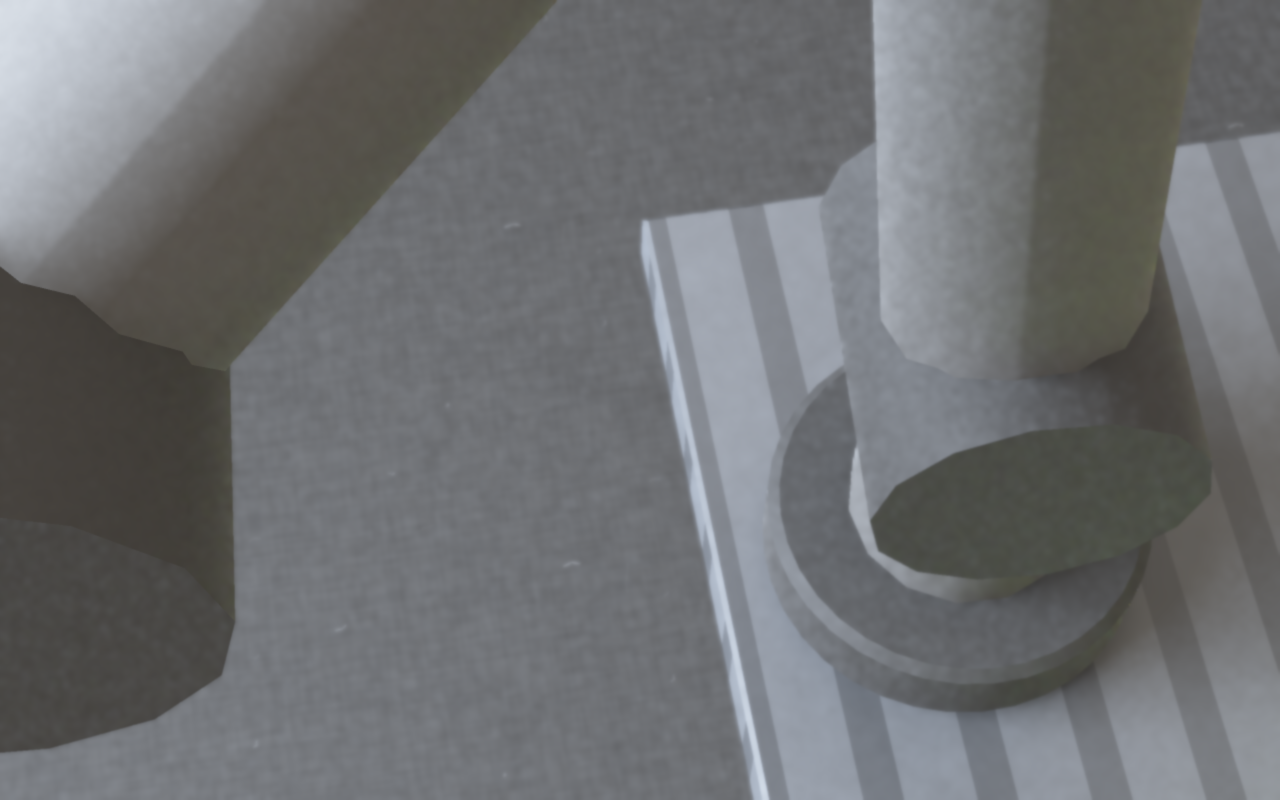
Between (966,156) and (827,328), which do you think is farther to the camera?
(827,328)

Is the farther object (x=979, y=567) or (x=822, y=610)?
(x=822, y=610)

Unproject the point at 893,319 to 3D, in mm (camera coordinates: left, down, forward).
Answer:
(-75, -24, 696)

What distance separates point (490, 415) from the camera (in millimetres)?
1744

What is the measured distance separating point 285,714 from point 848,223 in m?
0.98

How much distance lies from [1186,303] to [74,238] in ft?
2.04

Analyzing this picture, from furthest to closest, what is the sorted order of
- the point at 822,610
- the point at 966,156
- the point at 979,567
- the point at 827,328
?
the point at 827,328
the point at 822,610
the point at 979,567
the point at 966,156

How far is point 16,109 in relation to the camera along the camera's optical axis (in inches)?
14.59

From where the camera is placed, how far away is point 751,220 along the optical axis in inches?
36.79

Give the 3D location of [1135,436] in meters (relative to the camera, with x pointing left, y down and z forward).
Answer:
(-0.143, 0.011, 0.679)

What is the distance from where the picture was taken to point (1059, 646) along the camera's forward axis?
81.1 centimetres

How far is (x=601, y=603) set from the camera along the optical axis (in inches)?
65.88

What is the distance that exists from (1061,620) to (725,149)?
42.67 inches

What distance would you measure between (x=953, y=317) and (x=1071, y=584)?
198 mm

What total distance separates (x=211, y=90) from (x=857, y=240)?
38.6cm

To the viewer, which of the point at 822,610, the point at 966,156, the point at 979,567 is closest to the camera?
the point at 966,156

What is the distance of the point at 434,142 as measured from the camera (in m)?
1.86

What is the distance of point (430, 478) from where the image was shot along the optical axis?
5.639 feet

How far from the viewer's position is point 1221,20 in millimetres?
1930

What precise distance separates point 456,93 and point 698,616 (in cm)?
129.1

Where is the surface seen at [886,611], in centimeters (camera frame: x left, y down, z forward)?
(-8.6, 7.3, 81.7)

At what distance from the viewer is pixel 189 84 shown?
368 millimetres

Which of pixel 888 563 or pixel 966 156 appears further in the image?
pixel 888 563
